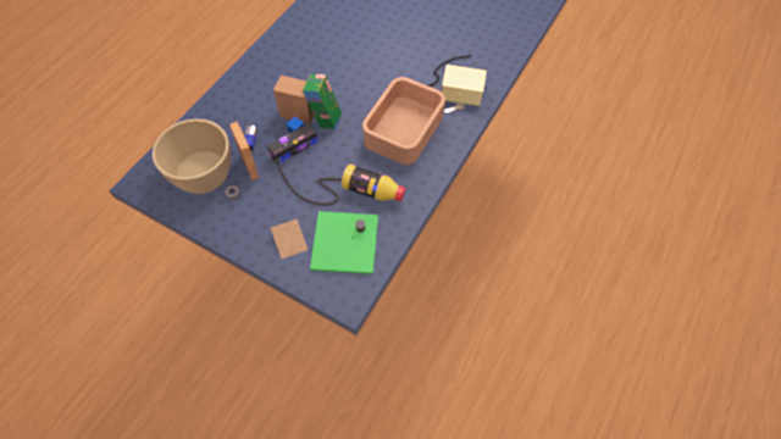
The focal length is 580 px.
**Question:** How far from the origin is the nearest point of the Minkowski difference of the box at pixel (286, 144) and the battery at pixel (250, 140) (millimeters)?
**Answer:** 37 mm

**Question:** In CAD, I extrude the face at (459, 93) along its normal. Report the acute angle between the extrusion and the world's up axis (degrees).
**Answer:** 87°

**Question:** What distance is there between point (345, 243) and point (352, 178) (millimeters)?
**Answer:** 135 mm

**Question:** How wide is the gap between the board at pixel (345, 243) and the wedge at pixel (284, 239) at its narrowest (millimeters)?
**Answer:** 12 mm

